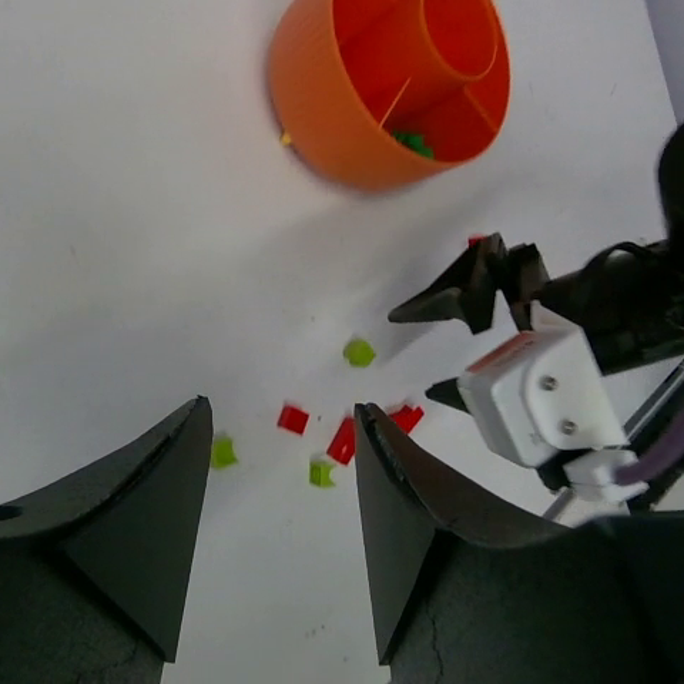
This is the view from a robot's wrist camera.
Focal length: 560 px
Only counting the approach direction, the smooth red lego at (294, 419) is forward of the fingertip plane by 12.3 centimeters.
